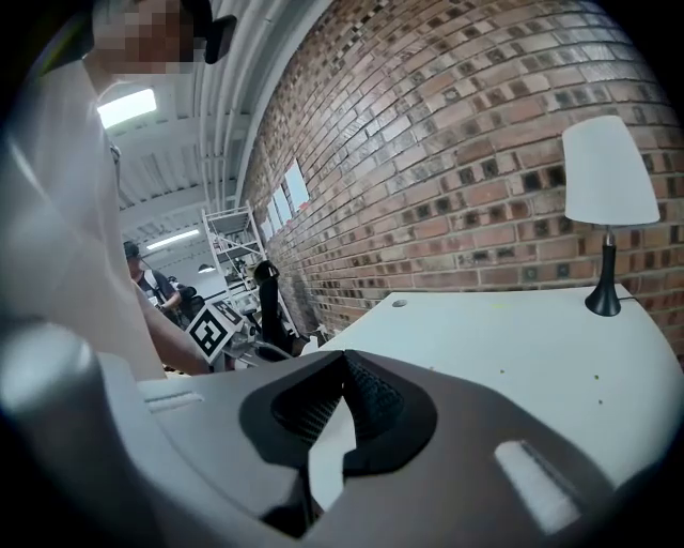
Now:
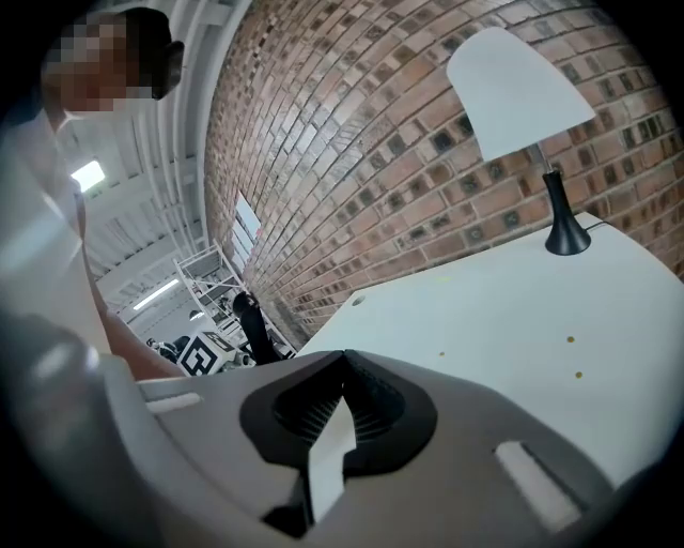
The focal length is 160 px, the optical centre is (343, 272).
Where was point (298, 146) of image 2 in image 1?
[384, 132]
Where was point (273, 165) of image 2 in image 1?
[346, 143]
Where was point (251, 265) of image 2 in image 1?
[281, 237]
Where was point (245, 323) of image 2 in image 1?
[262, 293]
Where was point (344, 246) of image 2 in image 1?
[399, 246]
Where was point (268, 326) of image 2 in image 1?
[278, 300]
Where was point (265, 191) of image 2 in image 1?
[327, 166]
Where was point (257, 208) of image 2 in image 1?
[310, 181]
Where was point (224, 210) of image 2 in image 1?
[270, 174]
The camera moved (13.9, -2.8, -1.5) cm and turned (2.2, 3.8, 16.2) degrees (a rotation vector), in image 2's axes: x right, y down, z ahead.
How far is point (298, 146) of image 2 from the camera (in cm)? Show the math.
Same point in image 1: (384, 132)
Lens distortion: too large to triangulate
Depth ≈ 49.9 cm
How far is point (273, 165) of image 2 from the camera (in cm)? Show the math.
Same point in image 1: (346, 143)
Lens distortion: too large to triangulate
Depth ≈ 62.0 cm
